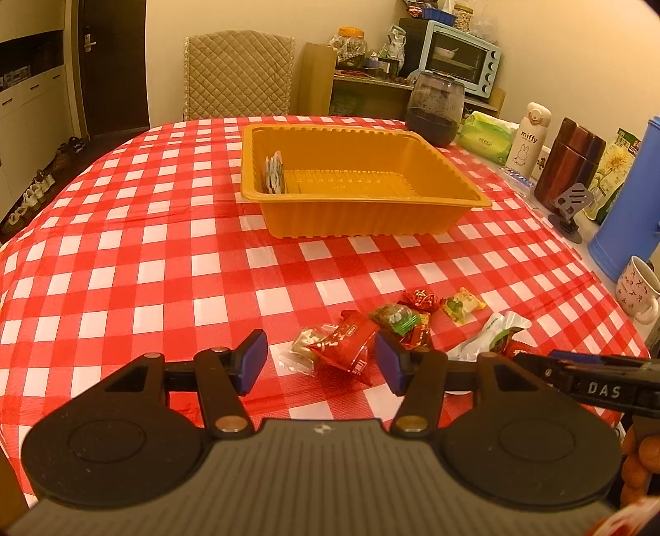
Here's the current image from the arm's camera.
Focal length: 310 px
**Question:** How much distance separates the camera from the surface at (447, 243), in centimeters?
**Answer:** 35.6 centimeters

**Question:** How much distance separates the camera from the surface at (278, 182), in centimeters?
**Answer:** 32.2 centimeters

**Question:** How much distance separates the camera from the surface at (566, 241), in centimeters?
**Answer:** 41.4 centimeters

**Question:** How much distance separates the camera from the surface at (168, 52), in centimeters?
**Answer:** 100.4 centimeters

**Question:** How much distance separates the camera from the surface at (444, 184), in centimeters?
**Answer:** 38.2 centimeters

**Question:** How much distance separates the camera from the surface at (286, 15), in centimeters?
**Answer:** 104.2 centimeters

